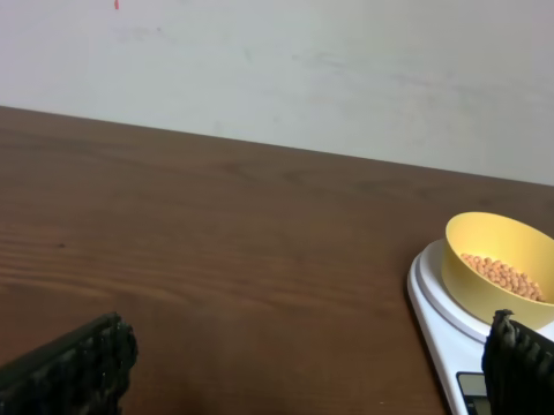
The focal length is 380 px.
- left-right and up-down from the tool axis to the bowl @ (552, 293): 0.210m to the right, then 0.139m down
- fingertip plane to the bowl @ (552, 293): 0.190m
